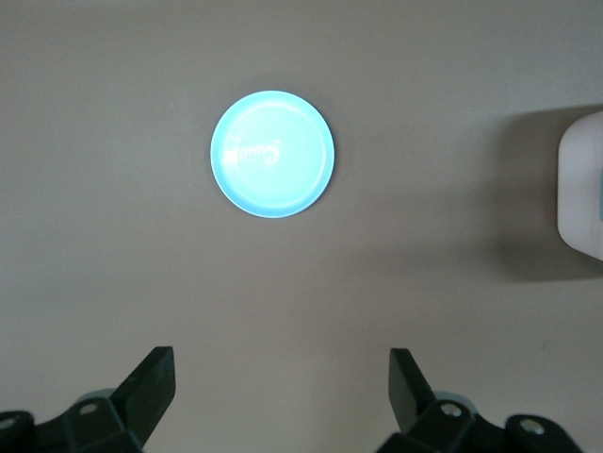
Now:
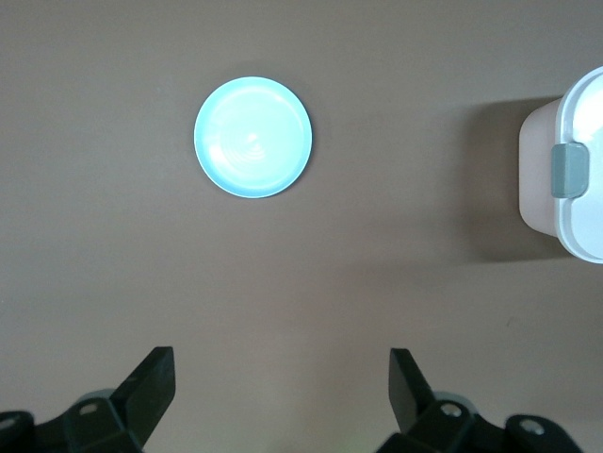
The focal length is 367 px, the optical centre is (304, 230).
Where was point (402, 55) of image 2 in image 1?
[431, 63]
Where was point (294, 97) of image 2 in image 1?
[315, 112]
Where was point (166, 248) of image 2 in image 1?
[184, 268]
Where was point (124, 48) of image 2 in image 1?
[137, 63]
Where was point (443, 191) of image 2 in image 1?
[474, 207]
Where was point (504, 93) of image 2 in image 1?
[542, 102]
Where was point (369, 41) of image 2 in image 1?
[395, 48]
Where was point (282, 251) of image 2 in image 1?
[303, 271]
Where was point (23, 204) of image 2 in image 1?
[40, 224]
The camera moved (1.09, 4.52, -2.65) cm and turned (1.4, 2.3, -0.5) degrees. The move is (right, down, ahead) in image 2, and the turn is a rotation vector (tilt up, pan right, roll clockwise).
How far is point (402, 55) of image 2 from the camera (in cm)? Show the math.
Same point in image 1: (431, 63)
Lens distortion: small
With the camera's turn undone = (431, 63) rotated by (-1.4, -2.3, 0.5) degrees = (415, 77)
Parallax in y = 77 − 55 = 22 px
Pixels from centre = 77 − 230 = -153 px
Depth = (focal length × move down − pixels from centre × move ahead) / parallax = (367 × 4.52 − (-153) × (-2.65)) / 22 = (1658.84 − 405.45) / 22 = 1253.39 / 22 = 57.0 cm
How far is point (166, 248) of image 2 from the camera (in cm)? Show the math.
Same point in image 1: (184, 268)
Lens distortion: small
With the camera's turn undone = (184, 268) rotated by (-1.4, -2.3, 0.5) degrees = (167, 277)
Parallax in y = 277 − 248 = 29 px
Pixels from centre = 277 − 230 = 47 px
Depth = (focal length × move down − pixels from centre × move ahead) / parallax = (367 × 4.52 − 47 × (-2.65)) / 29 = (1658.84 − (-124.55)) / 29 = 1783.39 / 29 = 61.5 cm
